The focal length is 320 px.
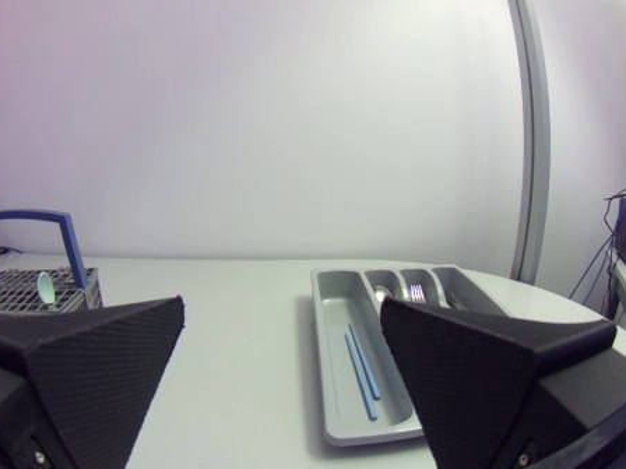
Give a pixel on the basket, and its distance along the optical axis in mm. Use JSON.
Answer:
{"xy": [21, 285], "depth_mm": 265}

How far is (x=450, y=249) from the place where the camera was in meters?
0.86

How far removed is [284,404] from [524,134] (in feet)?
2.31

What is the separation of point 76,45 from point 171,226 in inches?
25.11

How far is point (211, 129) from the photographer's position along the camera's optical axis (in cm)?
72.5

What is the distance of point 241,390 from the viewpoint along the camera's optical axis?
32.9 centimetres

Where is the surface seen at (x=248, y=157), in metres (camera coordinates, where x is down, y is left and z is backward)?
(-0.190, 0.158, -0.751)

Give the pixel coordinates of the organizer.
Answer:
(333,373)

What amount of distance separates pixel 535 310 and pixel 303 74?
2.404 feet

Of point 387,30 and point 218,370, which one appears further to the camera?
point 387,30

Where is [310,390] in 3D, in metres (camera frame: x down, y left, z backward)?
(0.179, 0.000, -0.334)

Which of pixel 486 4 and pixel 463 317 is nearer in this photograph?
pixel 463 317

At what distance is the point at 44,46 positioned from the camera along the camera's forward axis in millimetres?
583

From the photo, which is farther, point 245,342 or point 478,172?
point 478,172

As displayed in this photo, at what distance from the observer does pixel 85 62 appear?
0.63 metres

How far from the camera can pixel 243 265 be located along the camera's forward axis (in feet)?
2.46

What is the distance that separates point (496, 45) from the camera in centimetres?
71.8

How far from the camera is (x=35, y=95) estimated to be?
2.053 feet

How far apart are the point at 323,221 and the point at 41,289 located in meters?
0.66
